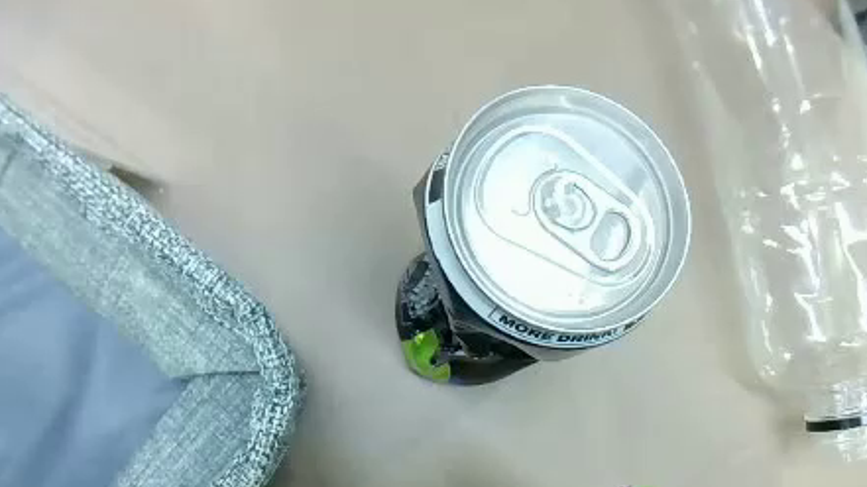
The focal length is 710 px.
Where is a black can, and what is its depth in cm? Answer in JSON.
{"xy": [559, 232], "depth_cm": 13.9}
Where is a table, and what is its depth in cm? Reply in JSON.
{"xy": [264, 18], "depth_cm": 27.0}
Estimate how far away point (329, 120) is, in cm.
26.9
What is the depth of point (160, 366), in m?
0.236
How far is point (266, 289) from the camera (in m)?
0.256
